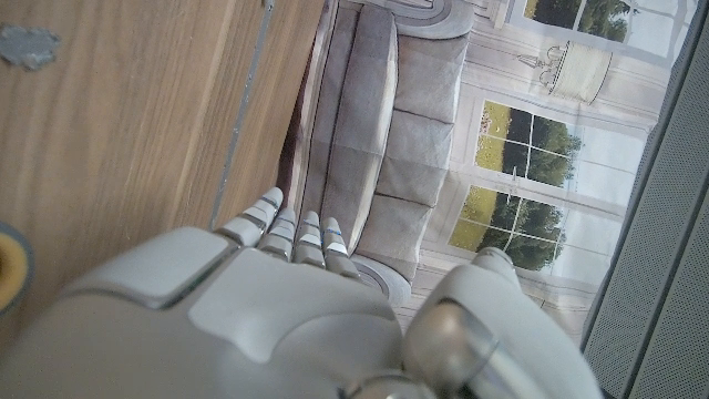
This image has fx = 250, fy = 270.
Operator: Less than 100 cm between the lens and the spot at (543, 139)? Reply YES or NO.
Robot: YES.
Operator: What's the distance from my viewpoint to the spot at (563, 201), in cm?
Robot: 58.1 cm.
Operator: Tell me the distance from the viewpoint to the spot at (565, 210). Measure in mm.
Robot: 583 mm.
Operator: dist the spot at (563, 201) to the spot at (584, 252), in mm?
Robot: 138 mm.
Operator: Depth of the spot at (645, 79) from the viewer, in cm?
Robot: 58.1 cm.
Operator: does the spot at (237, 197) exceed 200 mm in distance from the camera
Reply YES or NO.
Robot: YES.
